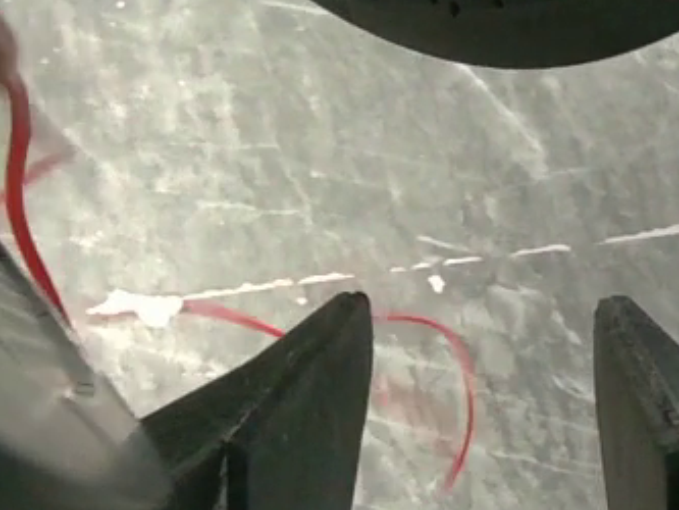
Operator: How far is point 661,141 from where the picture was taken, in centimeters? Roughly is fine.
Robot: approximately 40 centimeters
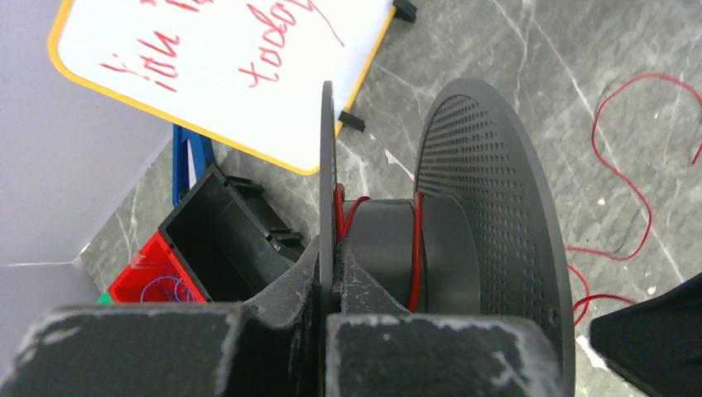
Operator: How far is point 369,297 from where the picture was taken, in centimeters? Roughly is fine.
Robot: approximately 8 centimeters
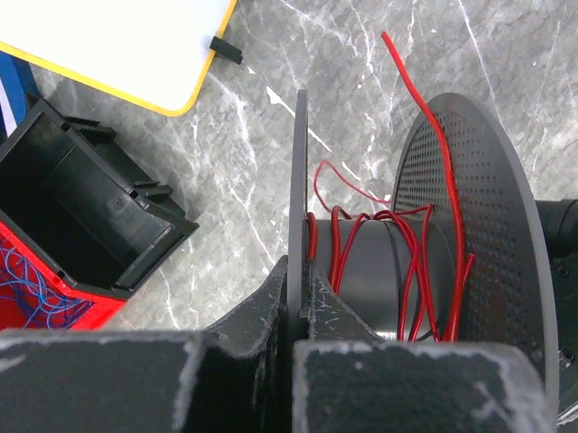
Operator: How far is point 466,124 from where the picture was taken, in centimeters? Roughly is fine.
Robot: approximately 15 centimeters
